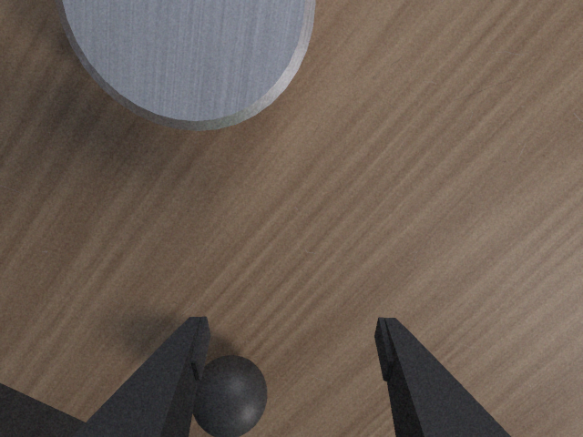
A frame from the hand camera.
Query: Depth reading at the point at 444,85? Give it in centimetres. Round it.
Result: 17
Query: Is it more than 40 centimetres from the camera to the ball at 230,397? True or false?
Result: false
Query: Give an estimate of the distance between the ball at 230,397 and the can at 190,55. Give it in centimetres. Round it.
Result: 15
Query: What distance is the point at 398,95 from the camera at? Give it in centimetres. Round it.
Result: 17
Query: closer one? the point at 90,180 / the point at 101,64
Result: point at 101,64
